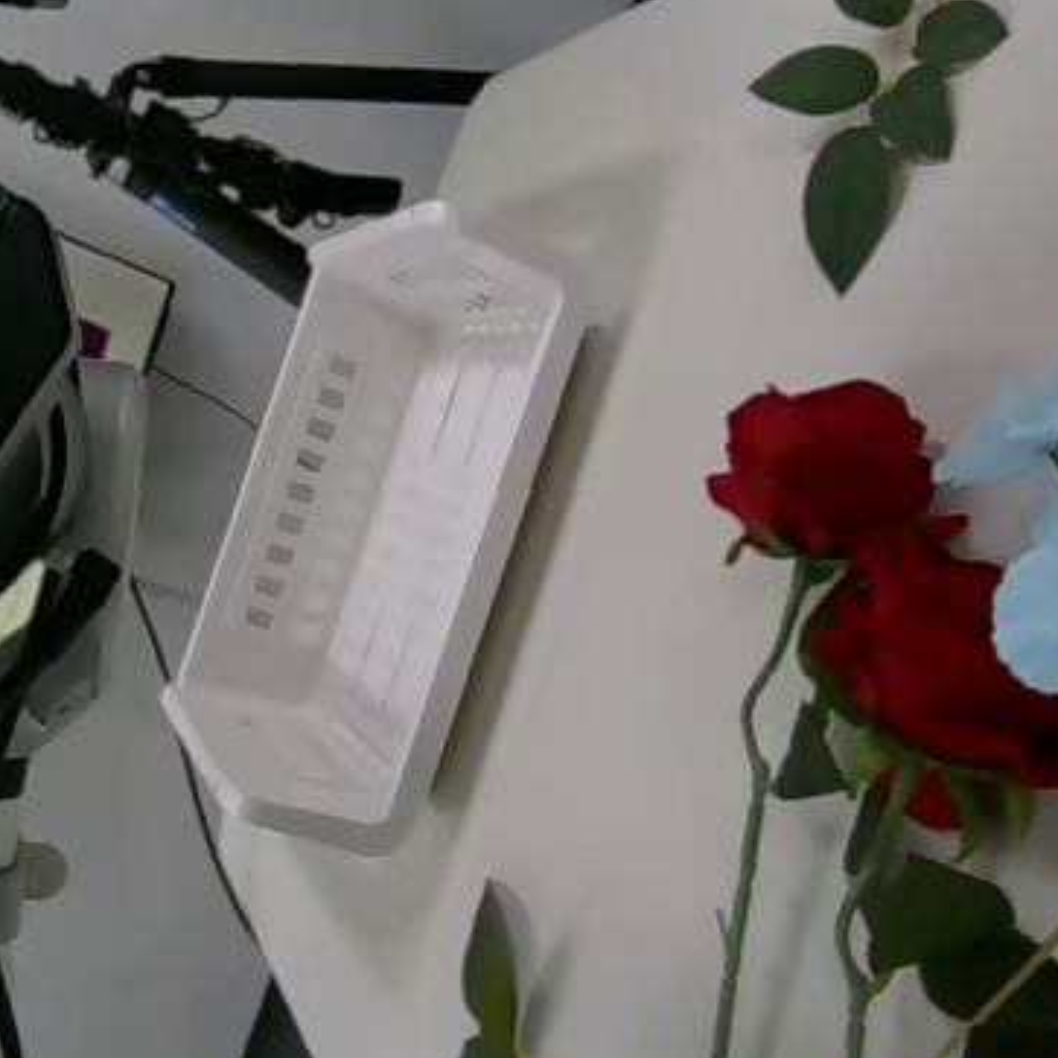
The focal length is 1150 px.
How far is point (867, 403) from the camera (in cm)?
39.8
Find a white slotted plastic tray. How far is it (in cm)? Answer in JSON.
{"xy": [383, 520], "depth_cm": 86.6}
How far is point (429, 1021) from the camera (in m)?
0.61
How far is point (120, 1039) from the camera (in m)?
2.50
